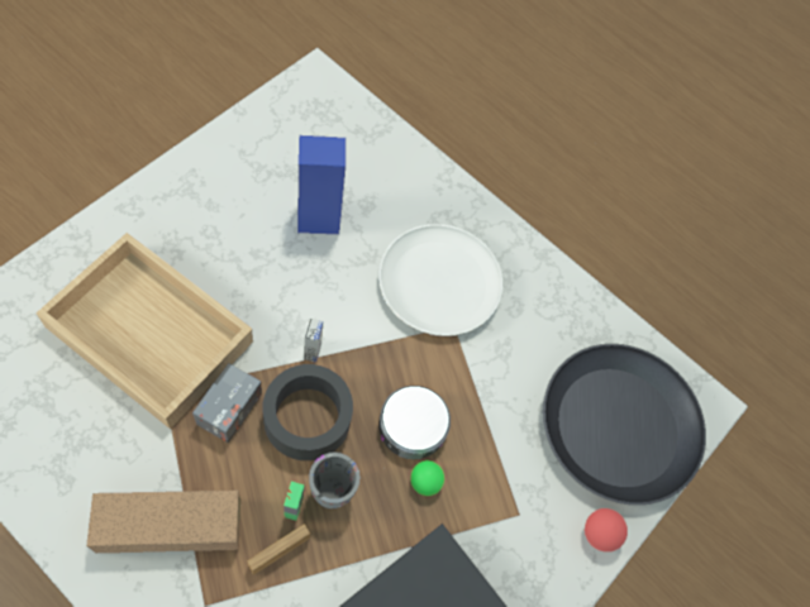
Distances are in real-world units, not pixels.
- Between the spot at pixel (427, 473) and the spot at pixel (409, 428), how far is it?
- 59 mm.
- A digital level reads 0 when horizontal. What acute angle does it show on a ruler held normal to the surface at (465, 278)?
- 90°.
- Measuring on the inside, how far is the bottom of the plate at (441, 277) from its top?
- 15 mm.
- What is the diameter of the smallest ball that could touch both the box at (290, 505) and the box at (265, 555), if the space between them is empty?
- 13 mm.
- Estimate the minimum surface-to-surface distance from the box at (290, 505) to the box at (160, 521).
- 50 mm.
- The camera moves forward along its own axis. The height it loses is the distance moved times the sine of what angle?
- 63°.
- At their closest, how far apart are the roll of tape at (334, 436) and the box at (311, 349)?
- 21 mm.
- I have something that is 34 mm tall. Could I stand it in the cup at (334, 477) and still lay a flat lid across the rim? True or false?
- True.
